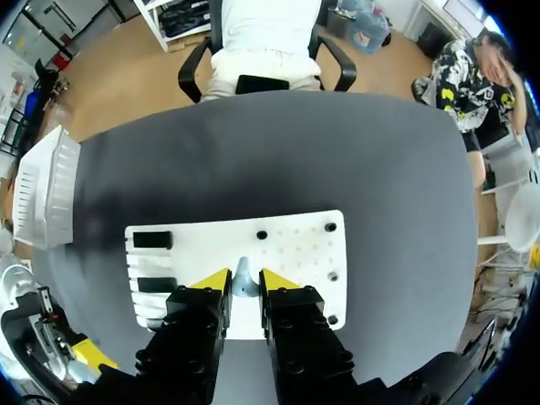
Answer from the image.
Is the spot at [314, 150] nearer to the point the photo was taken from than the spot at [214, 88]? (yes/no)
Yes.

The spot at [314, 150] is how far from the spot at [369, 88]?
135.1 cm.

Identify the one closer to the camera: the spot at [369, 88] or the spot at [337, 208].
The spot at [337, 208].

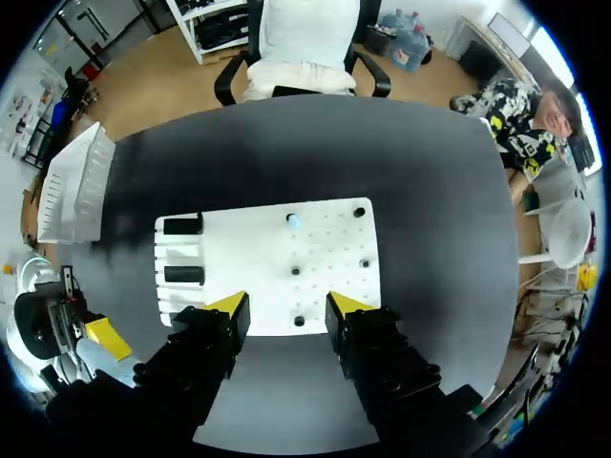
Is the spot at [301, 107] nearer to the point the photo was taken from than the earbud at [293, 221]? (yes/no)
No.

The earbud at [293, 221] is how far from the spot at [434, 141]?
27.3 cm.

Identify the one closer to the camera: the spot at [409, 114] or the board at [249, 276].
The board at [249, 276].

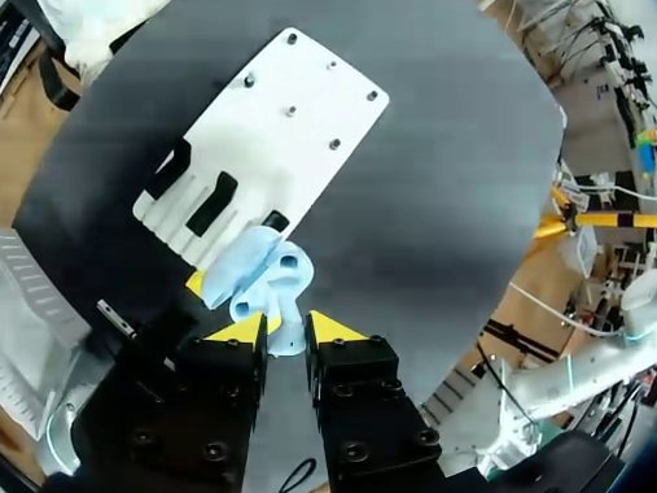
Is the case at [265, 286] nearer to the point the photo was taken from than the spot at [288, 47]? (yes/no)
Yes.

The spot at [288, 47] is how far from the spot at [193, 214]?
22.7 cm.

Identify the one closer to the camera: the spot at [193, 214] or the spot at [386, 17].
The spot at [193, 214].

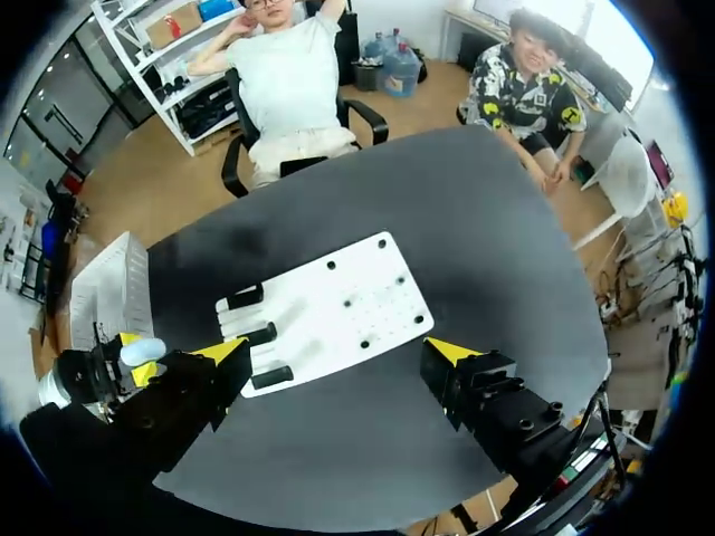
Is the spot at [257, 208] nearer to the point the photo was taken from than the board at [335, 302]? (yes/no)
No.

The board at [335, 302] is how far from the spot at [257, 208]?
22.4 cm.

Identify the one closer to the camera: the spot at [442, 170] or the spot at [455, 325].
The spot at [455, 325].

